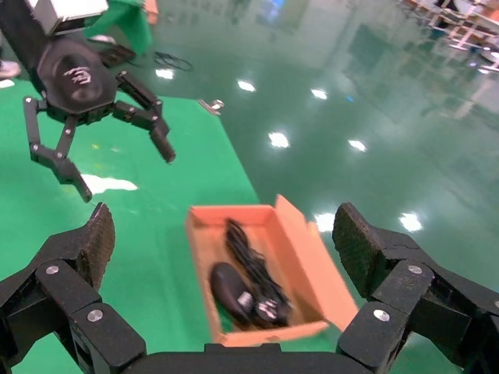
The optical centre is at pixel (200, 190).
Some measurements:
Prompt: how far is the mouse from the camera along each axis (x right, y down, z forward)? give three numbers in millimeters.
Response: (49, 160, 540)

